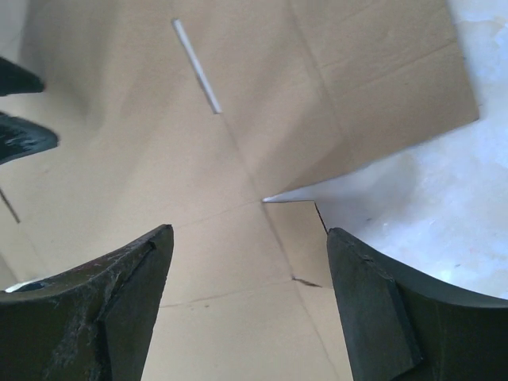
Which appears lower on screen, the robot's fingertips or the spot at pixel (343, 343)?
the spot at pixel (343, 343)

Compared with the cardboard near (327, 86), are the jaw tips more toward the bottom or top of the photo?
bottom

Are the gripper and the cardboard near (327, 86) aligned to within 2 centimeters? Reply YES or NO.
NO

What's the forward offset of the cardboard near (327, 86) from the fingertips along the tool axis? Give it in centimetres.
approximately 6.7 centimeters

